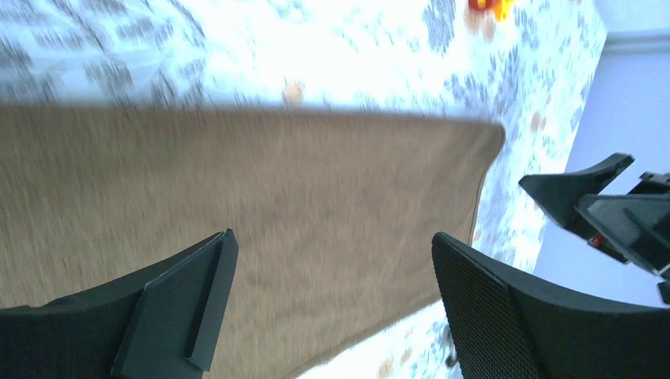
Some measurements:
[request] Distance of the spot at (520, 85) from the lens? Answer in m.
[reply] The spot at (520, 85) appears at a camera distance of 0.467 m.
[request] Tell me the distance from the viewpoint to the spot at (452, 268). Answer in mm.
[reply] The spot at (452, 268) is at a depth of 121 mm.
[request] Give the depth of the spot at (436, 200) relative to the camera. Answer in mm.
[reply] The spot at (436, 200) lies at roughly 389 mm from the camera.
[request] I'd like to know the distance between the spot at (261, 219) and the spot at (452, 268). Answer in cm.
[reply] The spot at (261, 219) and the spot at (452, 268) are 15.0 cm apart.
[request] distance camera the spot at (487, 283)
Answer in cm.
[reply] The camera is separated from the spot at (487, 283) by 9.3 cm.
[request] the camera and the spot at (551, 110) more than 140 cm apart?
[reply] No
